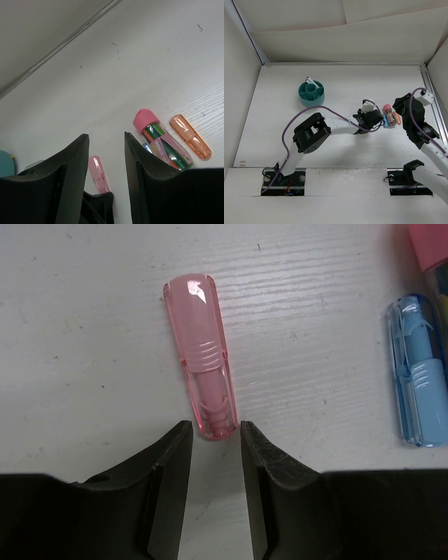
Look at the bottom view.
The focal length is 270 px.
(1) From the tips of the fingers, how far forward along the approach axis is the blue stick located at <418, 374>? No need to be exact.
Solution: 2 cm.
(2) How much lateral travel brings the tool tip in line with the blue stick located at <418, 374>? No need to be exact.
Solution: 11 cm right.
